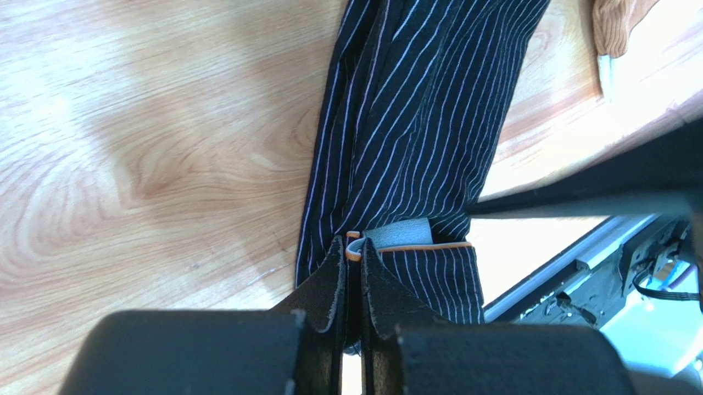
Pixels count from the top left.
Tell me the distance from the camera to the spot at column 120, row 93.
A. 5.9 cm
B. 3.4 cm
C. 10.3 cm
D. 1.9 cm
C
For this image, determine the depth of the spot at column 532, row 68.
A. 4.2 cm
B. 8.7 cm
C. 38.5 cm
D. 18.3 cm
D
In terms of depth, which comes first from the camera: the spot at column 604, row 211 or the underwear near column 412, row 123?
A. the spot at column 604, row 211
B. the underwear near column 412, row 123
A
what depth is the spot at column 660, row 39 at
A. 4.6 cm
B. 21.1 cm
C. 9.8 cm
B
